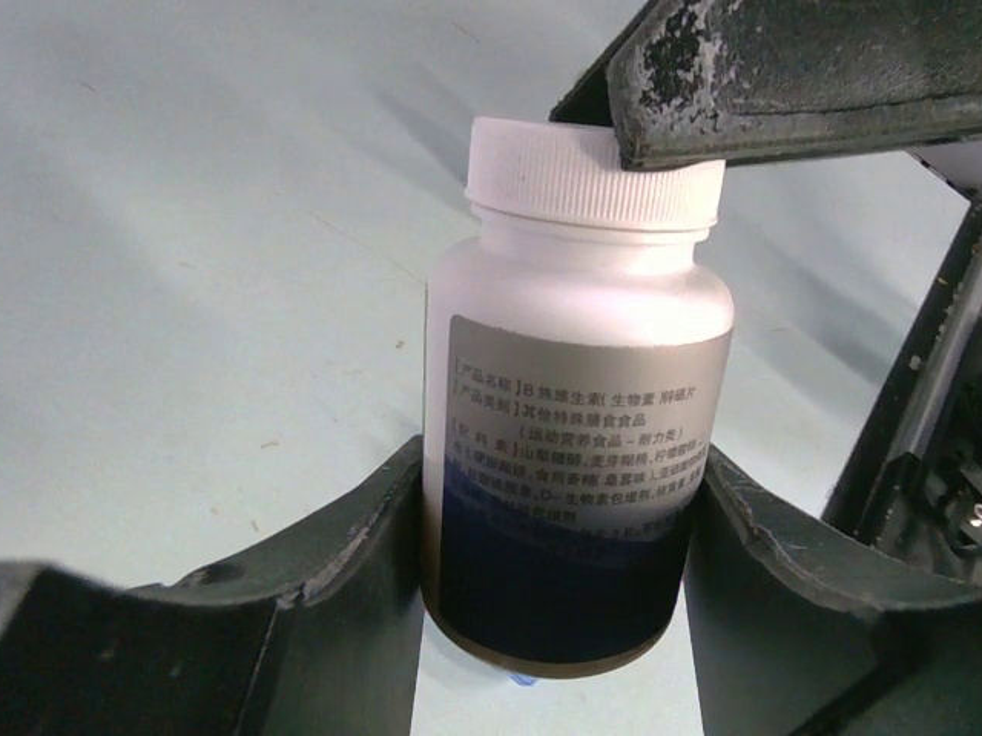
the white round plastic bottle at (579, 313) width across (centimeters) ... 4.6
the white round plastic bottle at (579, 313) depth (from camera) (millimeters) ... 90
